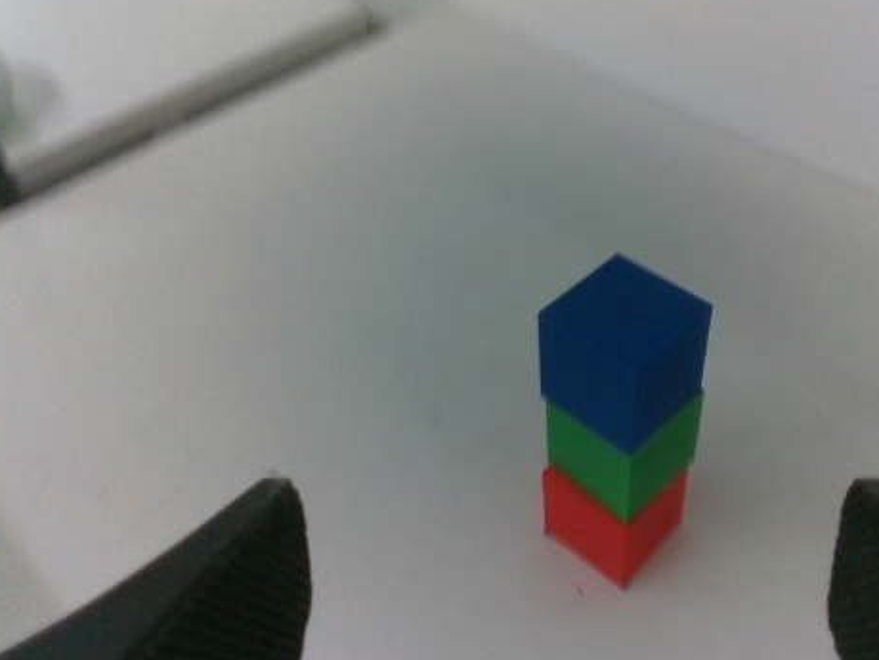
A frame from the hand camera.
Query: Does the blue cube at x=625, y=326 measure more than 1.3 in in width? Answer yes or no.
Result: Yes.
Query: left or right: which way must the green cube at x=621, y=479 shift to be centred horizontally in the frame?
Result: Left.
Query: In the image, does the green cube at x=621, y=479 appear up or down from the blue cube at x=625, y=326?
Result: Down.
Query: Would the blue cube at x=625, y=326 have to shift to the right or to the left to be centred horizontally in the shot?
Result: Left.
